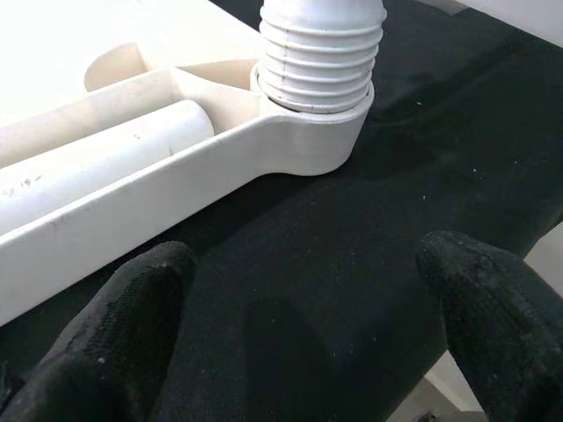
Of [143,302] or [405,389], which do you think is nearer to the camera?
[143,302]

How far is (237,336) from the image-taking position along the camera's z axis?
14.9 cm

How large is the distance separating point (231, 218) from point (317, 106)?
70 millimetres

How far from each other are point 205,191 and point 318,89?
0.233ft

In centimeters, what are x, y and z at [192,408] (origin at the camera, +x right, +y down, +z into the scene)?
(-3.4, 7.3, 13.0)

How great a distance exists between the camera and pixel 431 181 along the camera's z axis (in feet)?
0.696

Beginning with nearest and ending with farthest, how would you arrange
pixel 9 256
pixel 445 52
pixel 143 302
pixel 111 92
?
pixel 143 302
pixel 9 256
pixel 111 92
pixel 445 52

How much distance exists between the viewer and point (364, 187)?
205 millimetres

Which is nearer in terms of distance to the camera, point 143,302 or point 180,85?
point 143,302

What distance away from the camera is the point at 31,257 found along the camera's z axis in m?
0.125

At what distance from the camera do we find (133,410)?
0.202 ft

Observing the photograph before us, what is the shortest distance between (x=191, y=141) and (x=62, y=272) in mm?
81

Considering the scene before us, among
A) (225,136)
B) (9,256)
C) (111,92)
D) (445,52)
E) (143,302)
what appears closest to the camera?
(143,302)

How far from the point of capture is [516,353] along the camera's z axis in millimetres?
62

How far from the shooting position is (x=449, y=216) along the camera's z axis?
0.197 metres

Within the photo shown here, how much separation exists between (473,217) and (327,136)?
0.308 feet

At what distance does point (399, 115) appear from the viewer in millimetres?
248

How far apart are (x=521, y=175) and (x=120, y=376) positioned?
0.796 ft

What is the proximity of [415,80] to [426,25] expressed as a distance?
0.331 feet

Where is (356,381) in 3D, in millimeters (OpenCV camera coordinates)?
(29, 69, 143)

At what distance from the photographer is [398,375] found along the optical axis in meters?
0.148

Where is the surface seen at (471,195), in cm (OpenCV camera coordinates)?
(10.9, -0.9, 20.7)
